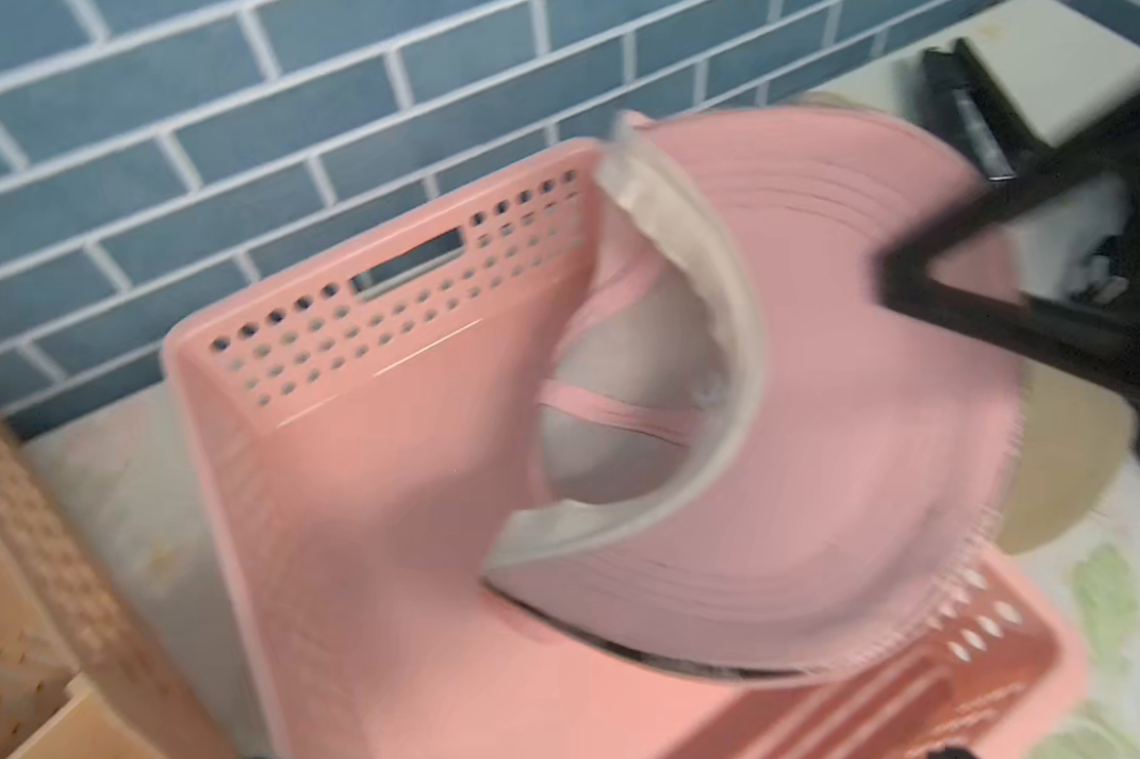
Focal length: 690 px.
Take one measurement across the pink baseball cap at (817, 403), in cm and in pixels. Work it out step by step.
Actual size ≈ 15.5 cm
Opposite edges: (565, 332), (1013, 459)
Size in the image = √((1013 − 565)² + (459 − 332)²) = 466 px
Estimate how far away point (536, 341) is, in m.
0.422
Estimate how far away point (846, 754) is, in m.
0.292
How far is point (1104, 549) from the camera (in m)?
0.336
